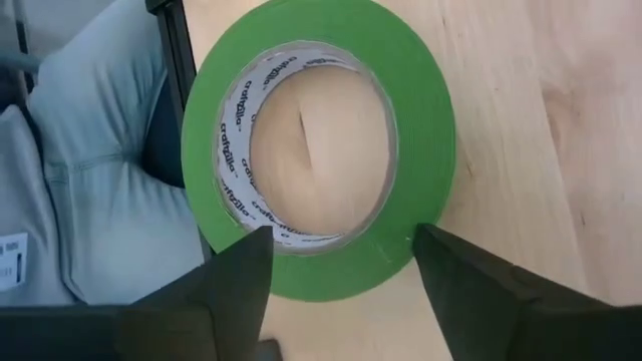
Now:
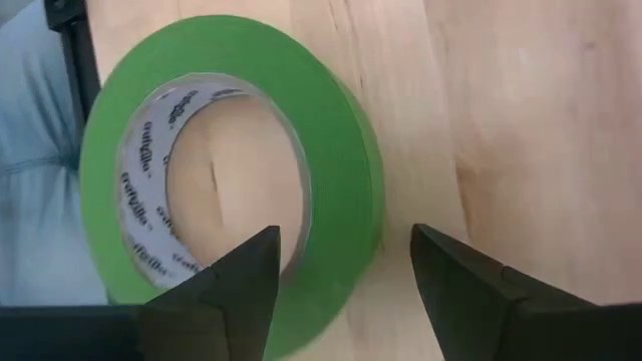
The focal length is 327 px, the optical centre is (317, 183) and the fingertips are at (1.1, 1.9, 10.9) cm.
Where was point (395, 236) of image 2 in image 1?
[480, 159]
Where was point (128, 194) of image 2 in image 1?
[223, 142]
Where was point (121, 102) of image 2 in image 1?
[231, 60]
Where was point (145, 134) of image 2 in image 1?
[244, 92]
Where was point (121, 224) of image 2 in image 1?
[216, 168]
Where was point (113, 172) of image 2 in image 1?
[214, 123]
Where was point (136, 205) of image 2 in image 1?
[228, 153]
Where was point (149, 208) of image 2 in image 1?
[236, 158]
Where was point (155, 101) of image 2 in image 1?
[261, 62]
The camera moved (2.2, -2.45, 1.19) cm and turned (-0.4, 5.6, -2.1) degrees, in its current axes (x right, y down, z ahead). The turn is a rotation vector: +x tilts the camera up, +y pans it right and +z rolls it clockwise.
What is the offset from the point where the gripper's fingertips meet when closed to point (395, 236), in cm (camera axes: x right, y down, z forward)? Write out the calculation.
Match in image 1: (480, 159)
Lens distortion: small
With the camera's turn undone = (480, 159) rotated by (0.4, -5.6, 2.1) degrees = (443, 163)
Parallax in y = 163 - 236 = -73 px
Pixels from centre = 163 - 183 = -20 px
Depth = (focal length · move down - pixels from centre · move ahead) / parallax = (327 · (-2.45) - (-20) · 1.19) / (-73) = (-801.15 - (-23.8)) / (-73) = -777.35 / (-73) = 10.6 cm
Right of the camera = (x - centre x) · depth / focal length = (395 - 317) · 10.6 / 327 = 2.5 cm
Down from the camera = (y - centre y) · depth / focal length = (236 - 183) · 10.6 / 327 = 1.7 cm
From the fingertips = (right, down, depth) - fingertips = (2.5, 1.7, 10.6) - (1.1, 1.9, 10.9) = (1.4, -0.2, -0.3) cm
Would closing now pinch that exact spot? yes
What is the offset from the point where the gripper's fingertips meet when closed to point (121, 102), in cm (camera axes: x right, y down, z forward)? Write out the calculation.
Match in image 1: (231, 60)
Lens distortion: small
With the camera's turn undone = (231, 60) rotated by (0.4, -5.6, 2.1) degrees = (200, 50)
Parallax in x = 200 - 121 = 79 px
Pixels from centre = 200 - 317 = -117 px
Depth = (focal length · move right - pixels from centre · move ahead) / parallax = (327 · 2.2 - (-117) · 1.19) / 79 = (719.4 - (-139.23)) / 79 = 858.63 / 79 = 10.9 cm
Right of the camera = (x - centre x) · depth / focal length = (121 - 317) · 10.9 / 327 = -6.5 cm
Down from the camera = (y - centre y) · depth / focal length = (102 - 183) · 10.9 / 327 = -2.7 cm
From the fingertips = (right, down, depth) - fingertips = (-6.5, -2.7, 10.9) - (1.1, 1.9, 10.9) = (-7.6, -4.6, 0.0) cm
Would closing now pinch that exact spot? no
